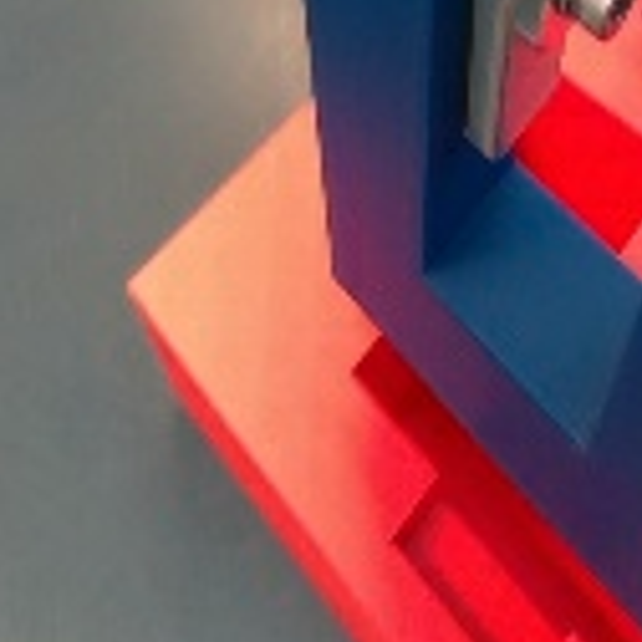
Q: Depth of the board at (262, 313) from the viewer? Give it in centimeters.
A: ~22.5 cm
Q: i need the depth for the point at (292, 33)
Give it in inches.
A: ~13.3 in
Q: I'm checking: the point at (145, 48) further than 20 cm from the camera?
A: yep
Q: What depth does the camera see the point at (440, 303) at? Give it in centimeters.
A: ~16.4 cm
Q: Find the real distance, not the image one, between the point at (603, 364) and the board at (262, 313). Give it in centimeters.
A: ~10.1 cm
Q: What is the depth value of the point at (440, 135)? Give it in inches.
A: ~5.4 in
